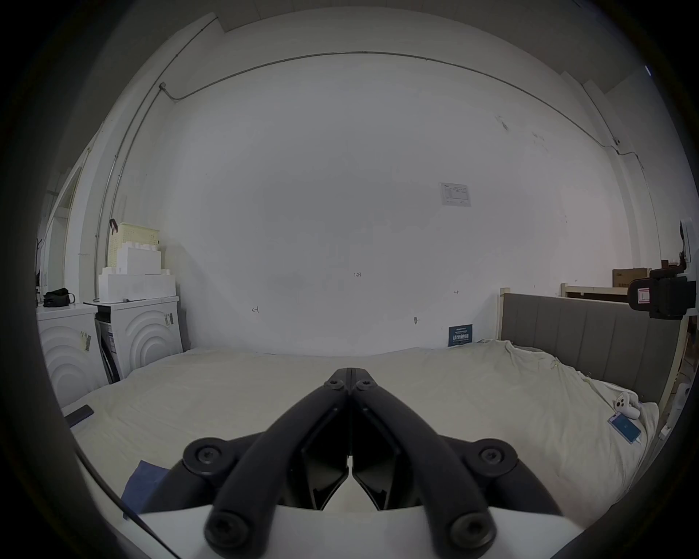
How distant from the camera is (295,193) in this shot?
120.0 centimetres

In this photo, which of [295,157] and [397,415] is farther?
[295,157]

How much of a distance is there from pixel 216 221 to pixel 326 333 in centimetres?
107.8

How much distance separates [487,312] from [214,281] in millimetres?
1861

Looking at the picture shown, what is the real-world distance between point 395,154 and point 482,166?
0.685 meters

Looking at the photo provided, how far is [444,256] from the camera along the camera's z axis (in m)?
1.189

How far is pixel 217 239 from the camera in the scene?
1213mm

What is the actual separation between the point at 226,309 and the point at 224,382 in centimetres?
63.9

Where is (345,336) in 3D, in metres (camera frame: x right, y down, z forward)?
(-0.027, 0.337, 1.194)

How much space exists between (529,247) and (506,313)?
618 millimetres

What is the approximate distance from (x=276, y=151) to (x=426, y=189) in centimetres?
105.1

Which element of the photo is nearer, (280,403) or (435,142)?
(280,403)

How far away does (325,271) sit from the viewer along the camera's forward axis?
1200mm

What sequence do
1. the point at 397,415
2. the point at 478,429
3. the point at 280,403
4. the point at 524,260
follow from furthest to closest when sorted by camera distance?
the point at 524,260
the point at 280,403
the point at 478,429
the point at 397,415

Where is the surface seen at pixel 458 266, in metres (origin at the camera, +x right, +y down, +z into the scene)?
(0.684, -0.088, 1.187)

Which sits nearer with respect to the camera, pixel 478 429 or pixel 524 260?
pixel 478 429

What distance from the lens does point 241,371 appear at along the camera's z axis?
2.751ft

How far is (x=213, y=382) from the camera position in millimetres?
682

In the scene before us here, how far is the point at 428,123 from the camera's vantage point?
1185mm

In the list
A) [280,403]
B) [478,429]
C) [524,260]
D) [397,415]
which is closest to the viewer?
[397,415]

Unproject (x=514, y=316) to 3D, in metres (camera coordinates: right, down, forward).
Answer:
(0.963, 0.211, 0.949)

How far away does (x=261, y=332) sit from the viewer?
1.205 meters

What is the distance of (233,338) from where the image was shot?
120.9 cm
